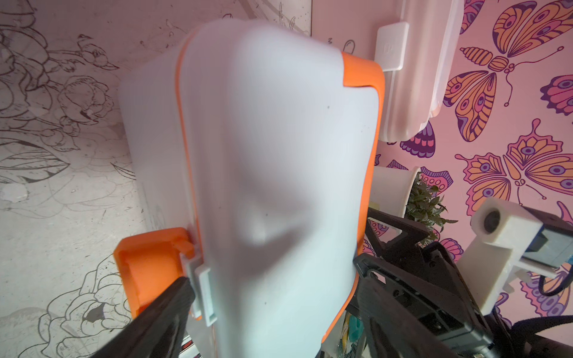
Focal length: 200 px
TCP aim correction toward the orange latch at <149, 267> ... left: 5.7 cm, up: 1.3 cm
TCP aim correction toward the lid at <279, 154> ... right: 0.1 cm, up: 6.0 cm
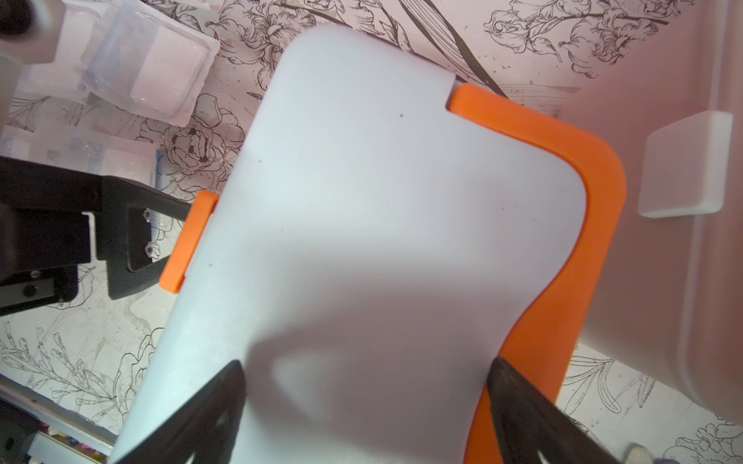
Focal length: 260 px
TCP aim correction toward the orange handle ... right: 9.5 cm, up: 5.4 cm
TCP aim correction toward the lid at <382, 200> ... right: 0.6 cm, up: 5.1 cm
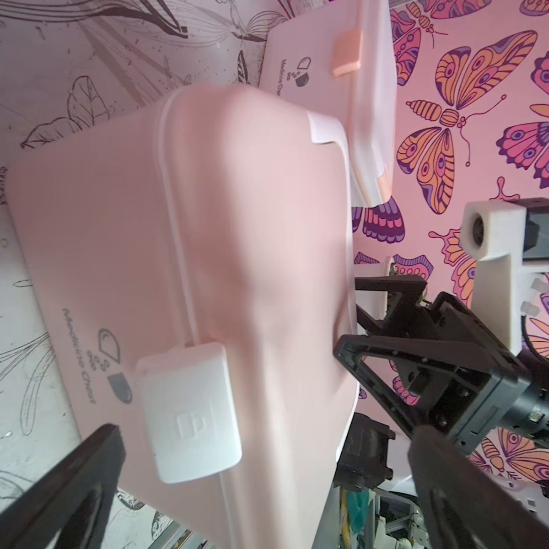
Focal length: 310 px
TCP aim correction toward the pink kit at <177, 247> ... left: 3.0 cm, up: 4.8 cm
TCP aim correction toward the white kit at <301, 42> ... right: 4.1 cm, up: 15.2 cm
